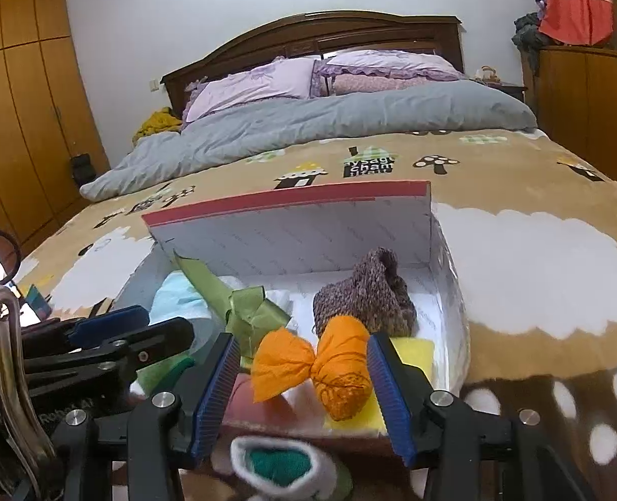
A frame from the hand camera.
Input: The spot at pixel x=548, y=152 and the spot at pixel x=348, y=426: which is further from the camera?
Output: spot at pixel x=548, y=152
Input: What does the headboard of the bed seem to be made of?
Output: dark wood
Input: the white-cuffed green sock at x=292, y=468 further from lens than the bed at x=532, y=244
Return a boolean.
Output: False
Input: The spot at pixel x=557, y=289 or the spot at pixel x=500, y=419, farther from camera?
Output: spot at pixel x=557, y=289
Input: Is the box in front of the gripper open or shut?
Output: open
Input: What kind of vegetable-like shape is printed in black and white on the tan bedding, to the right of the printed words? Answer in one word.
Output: mushroom
